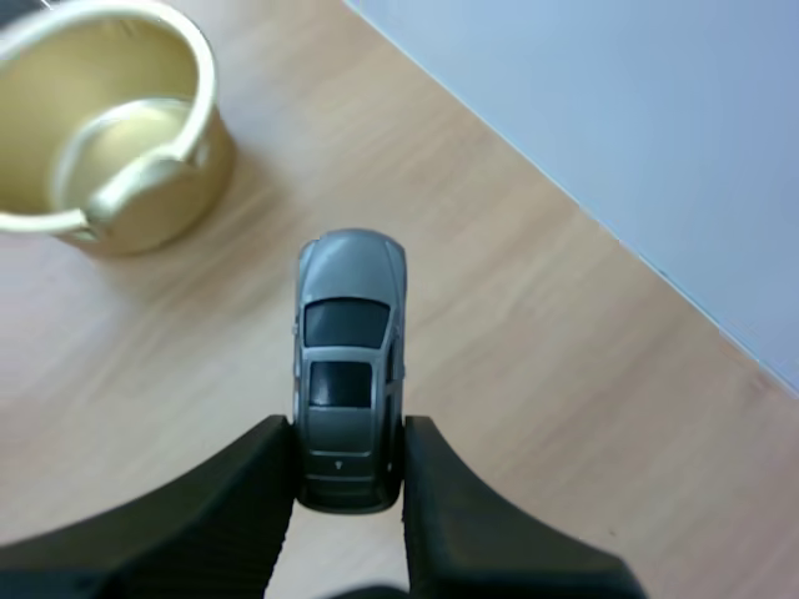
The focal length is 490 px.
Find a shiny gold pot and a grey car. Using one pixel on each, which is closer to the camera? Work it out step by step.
Shiny gold pot: at (117, 152), depth: about 33.4 cm
Grey car: at (353, 273), depth: about 11.0 cm
Comparison: 11.0 < 33.4
Closer to the camera: grey car
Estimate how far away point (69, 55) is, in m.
0.308
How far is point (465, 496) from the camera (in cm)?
7.5
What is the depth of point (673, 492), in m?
0.238
